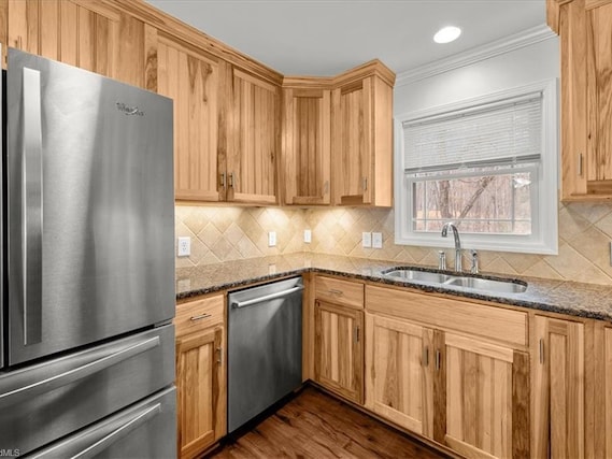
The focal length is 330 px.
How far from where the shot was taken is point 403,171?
2513 mm

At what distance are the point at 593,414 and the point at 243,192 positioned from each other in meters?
2.12

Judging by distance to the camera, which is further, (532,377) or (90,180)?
(532,377)

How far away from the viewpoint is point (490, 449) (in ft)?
5.08

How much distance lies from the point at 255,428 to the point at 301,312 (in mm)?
756

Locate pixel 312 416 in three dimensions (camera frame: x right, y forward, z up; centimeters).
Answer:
(5, 213, -121)

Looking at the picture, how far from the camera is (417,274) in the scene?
235cm

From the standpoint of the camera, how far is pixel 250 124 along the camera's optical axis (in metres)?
2.33

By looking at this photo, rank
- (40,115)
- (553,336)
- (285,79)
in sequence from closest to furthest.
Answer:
(40,115)
(553,336)
(285,79)

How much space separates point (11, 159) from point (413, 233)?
2.24m

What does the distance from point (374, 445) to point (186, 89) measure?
2318 mm

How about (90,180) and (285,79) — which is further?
(285,79)

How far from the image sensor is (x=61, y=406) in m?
1.08

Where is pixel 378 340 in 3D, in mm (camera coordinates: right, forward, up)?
(441, 1986, -673)

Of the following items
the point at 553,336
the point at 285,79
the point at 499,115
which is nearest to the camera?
the point at 553,336

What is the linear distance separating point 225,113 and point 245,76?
1.12ft

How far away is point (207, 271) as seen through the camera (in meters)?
2.20

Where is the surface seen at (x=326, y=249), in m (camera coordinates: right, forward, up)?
(0.19, 3.00, -0.19)

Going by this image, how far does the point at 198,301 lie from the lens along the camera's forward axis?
5.57 ft

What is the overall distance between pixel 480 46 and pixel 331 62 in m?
0.96

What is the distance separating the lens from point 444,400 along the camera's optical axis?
1.70 m

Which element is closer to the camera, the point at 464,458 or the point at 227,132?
the point at 464,458

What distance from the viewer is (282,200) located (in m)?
2.57
